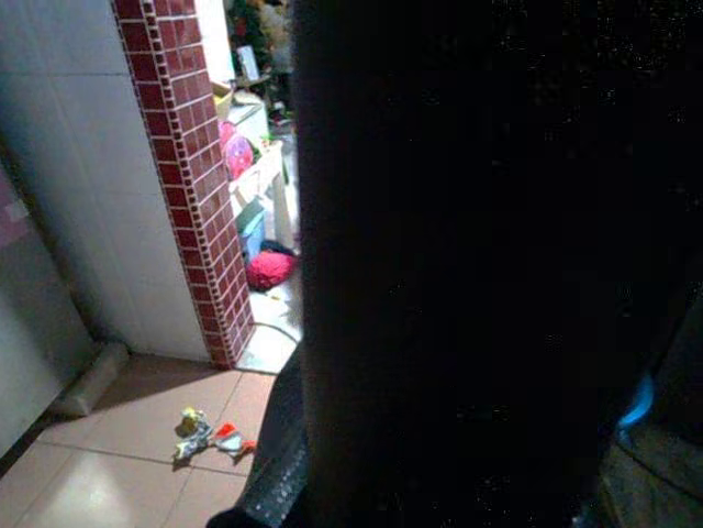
the surface at (x=366, y=331) / the surface at (x=116, y=494) distance: 101 cm
the surface at (x=116, y=494) camera distance: 85 cm
closest to lens, the surface at (x=191, y=186) or the surface at (x=241, y=164): the surface at (x=191, y=186)
depth of the surface at (x=366, y=331): 6 cm
extra camera distance the surface at (x=176, y=128) compared to the surface at (x=425, y=365): 74 cm
the surface at (x=191, y=186) → the surface at (x=176, y=128) length: 11 cm
spatial distance the surface at (x=424, y=271) to the surface at (x=241, y=164): 115 cm
sensor-to-surface at (x=424, y=271) distance: 6 cm
